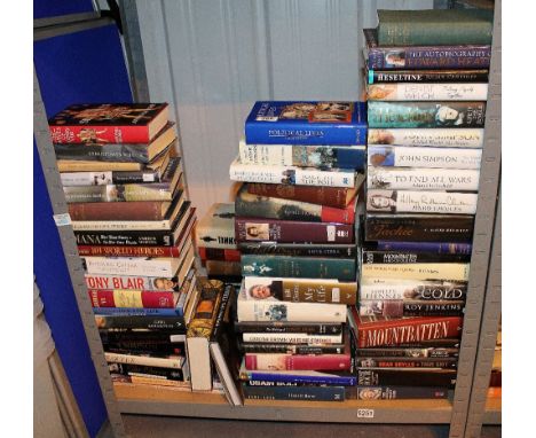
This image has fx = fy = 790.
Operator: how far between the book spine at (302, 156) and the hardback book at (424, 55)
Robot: It comes to 0.30 m.
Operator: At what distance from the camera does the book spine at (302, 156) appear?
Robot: Estimated at 1.59 m.
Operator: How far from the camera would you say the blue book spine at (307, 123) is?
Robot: Somewhere near 1.57 m.
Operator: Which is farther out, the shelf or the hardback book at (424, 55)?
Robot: Looks like the shelf.
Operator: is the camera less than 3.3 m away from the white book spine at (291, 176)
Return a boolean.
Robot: true
